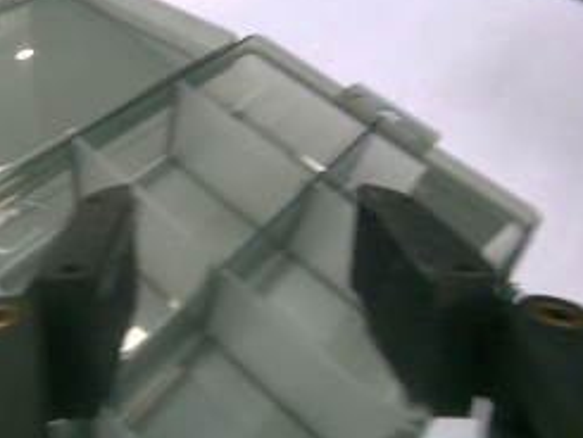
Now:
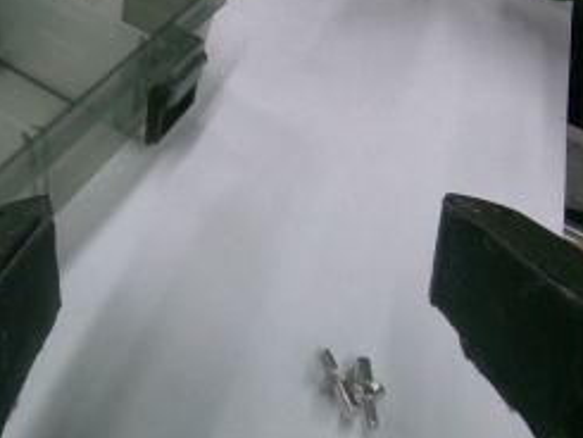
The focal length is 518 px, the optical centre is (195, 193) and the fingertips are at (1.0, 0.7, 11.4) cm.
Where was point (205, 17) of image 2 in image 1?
[517, 260]
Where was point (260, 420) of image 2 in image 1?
out of view
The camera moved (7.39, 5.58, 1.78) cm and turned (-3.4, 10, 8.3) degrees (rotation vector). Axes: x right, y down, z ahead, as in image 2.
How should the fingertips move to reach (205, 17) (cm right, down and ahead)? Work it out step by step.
In image 1: (517, 260)
Lens distortion: small
Corrected for the turn = (517, 260) rotated by (3.4, -10, -8.3) degrees = (406, 188)
Shift in x = 406 - 205 = 201 px
Pixels from centre = 406 - 195 = 211 px
Depth = (focal length · move right - pixels from centre · move ahead) / shift = (518 · 7.39 - 211 · 1.78) / 201 = (3828.02 - 375.58) / 201 = 3452.44 / 201 = 17.2 cm
Right of the camera = (x - centre x) · depth / focal length = (205 - 195) · 17.2 / 518 = 0.3 cm
Down from the camera = (y - centre y) · depth / focal length = (17 - 193) · 17.2 / 518 = -5.8 cm
Offset = (right, down, depth) - fingertips = (0.3, -5.8, 17.2) - (1.0, 0.7, 11.4) = (-0.7, -6.5, 5.8) cm
Between the fingers? no
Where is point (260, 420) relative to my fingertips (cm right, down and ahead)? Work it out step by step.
In image 1: out of view, so can't triangulate
Depth by eye ≈ 12.9 cm
Right of the camera = (x - centre x) · depth / focal length = (260 - 195) · 12.9 / 518 = 1.6 cm
Down from the camera = (y - centre y) · depth / focal length = (420 - 193) · 12.9 / 518 = 5.7 cm
Offset = (right, down, depth) - fingertips = (1.6, 5.7, 12.9) - (1.0, 0.7, 11.4) = (0.6, 5.0, 1.5) cm
Between the fingers? no
